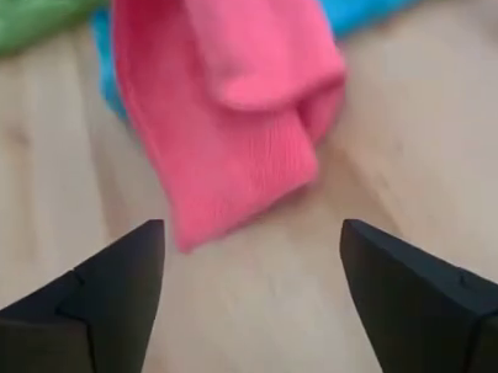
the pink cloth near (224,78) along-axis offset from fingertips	0.113 m
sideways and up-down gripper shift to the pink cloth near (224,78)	0.010 m to the left; 0.026 m up
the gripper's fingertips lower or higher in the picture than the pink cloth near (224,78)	lower
